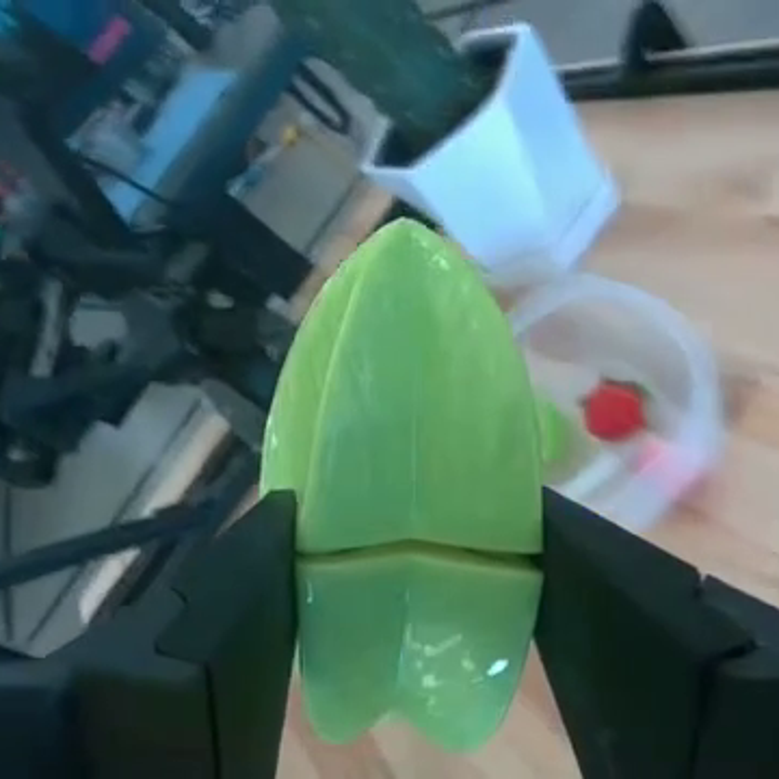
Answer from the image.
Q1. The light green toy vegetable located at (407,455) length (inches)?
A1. The estimate for the length of the light green toy vegetable located at (407,455) is 2.7 in.

